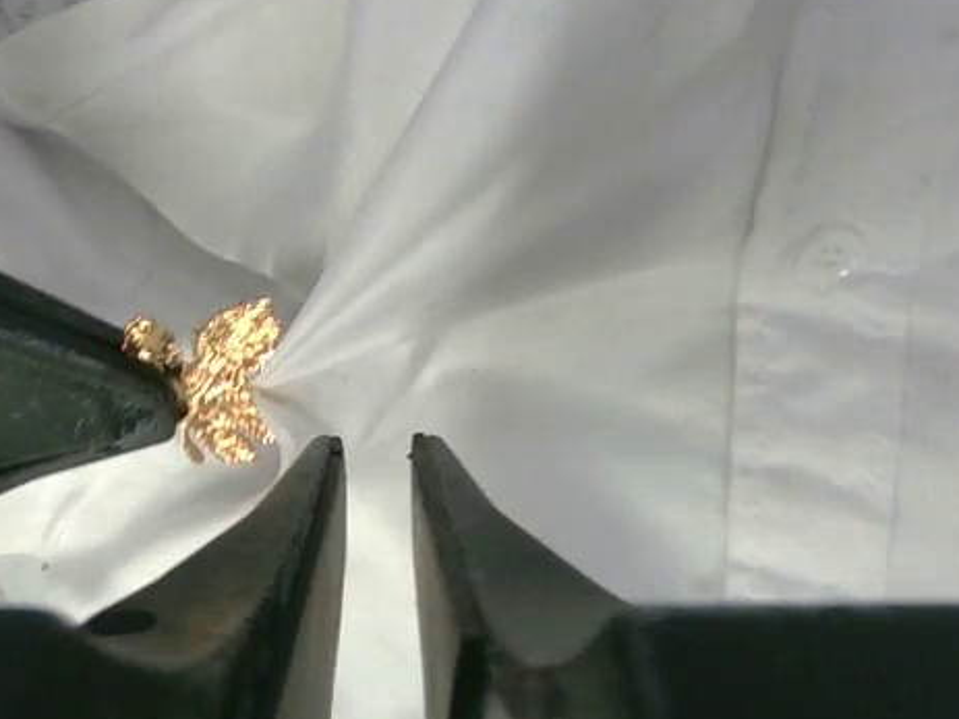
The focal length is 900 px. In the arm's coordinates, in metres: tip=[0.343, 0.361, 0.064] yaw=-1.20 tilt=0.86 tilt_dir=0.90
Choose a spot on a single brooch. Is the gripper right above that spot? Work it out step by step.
Single brooch: at (222, 378)
Where the gripper would land: (496, 398)
Gap right in the image ≈ -0.039 m
Gap up in the image ≈ 0.009 m
Image right, in the arm's axes = (cos(yaw), sin(yaw)) = (cos(-1.20), sin(-1.20)) = (0.362, -0.932)
Image up, in the arm's axes = (-sin(yaw), cos(yaw)) = (0.932, 0.362)
Move = gap right × image right + gap up × image up = -0.039 × (0.362, -0.932) + 0.009 × (0.932, 0.362) = (-0.006, 0.040) m
New position = tip + move = (0.343, 0.361) + (-0.006, 0.040) = (0.337, 0.401) m
Length of the move = √((-0.006)² + 0.040²) = 0.040 m
Lined up (within 0.02 m)? 0.040 ≥ 0.02, so no
